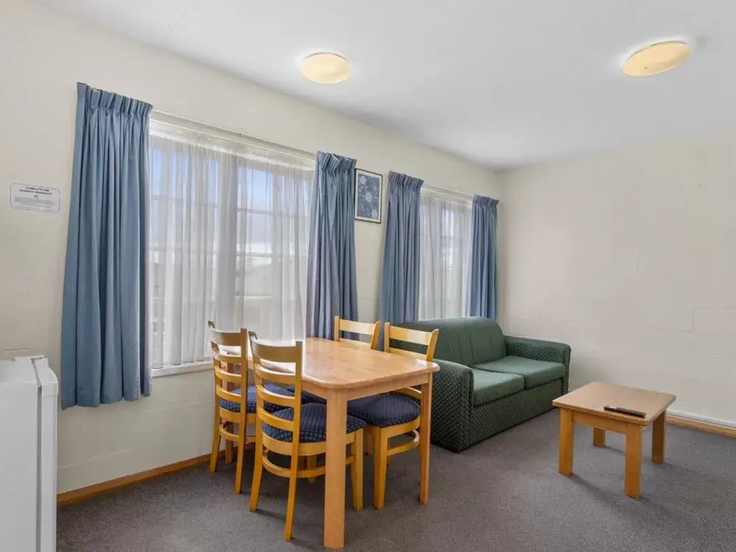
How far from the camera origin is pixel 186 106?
270 cm

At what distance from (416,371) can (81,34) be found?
259cm

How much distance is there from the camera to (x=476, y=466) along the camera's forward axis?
2.96 meters

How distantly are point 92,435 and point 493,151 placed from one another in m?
4.22

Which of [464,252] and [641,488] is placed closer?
[641,488]

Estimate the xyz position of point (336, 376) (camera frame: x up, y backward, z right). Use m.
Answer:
(-0.50, -2.13, -0.16)

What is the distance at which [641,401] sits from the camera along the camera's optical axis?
3015 millimetres

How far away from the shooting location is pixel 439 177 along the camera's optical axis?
4.58 metres

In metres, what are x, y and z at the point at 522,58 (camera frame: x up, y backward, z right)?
(1.32, -2.66, 0.94)

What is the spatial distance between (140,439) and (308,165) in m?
2.24

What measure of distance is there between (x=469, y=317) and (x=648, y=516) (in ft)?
8.54

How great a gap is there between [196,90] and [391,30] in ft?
4.28

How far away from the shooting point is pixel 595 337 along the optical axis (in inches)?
179

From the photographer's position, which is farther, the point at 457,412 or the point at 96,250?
the point at 457,412

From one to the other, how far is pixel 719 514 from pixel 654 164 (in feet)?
9.98

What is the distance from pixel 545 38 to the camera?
7.97 ft

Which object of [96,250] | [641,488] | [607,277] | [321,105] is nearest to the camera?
[96,250]

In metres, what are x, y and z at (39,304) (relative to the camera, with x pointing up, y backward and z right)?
(-0.15, -2.19, -1.72)

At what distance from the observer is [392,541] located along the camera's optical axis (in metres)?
2.06

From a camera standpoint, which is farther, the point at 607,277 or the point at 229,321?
the point at 607,277

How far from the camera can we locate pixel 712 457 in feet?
10.7

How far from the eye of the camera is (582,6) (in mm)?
2144

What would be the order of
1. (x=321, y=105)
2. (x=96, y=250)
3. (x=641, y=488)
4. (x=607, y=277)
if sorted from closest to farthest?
(x=96, y=250) < (x=641, y=488) < (x=321, y=105) < (x=607, y=277)
